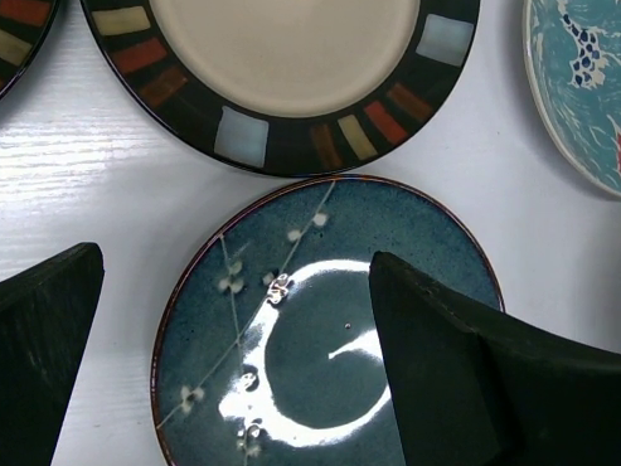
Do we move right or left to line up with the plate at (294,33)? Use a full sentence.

Horizontally, the plate at (294,33) is offset from the gripper to the right.

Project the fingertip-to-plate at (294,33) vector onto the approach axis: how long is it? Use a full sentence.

Counting only the direction the gripper points, the plate at (294,33) is ahead of the jaw tips by 6.4 inches.

